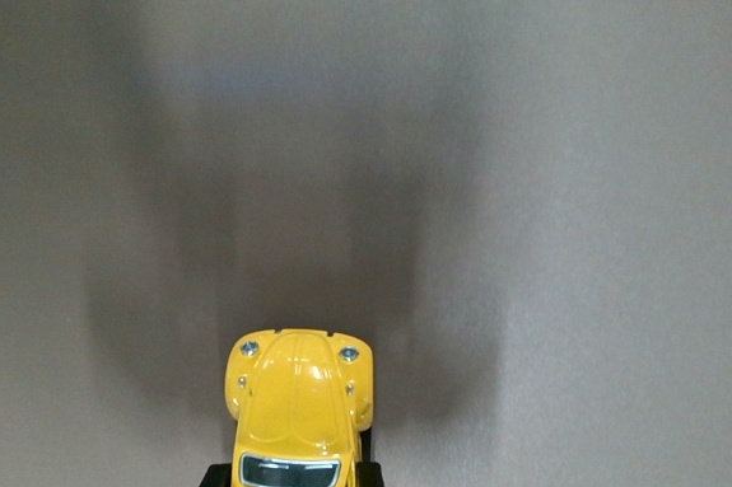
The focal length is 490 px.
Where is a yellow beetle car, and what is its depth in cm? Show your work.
Location: (297, 382)
Opposite edges: (233, 469), (354, 469)
Span in pixels = 354 - 233 = 121 px
Actual span ≈ 3.3 cm
Distance from the camera = focal length × actual span / span in pixels = 490 × 3.3 / 121 = 13.4 cm
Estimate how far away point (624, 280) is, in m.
0.156
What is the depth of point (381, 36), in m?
0.151
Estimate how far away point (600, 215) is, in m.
0.153
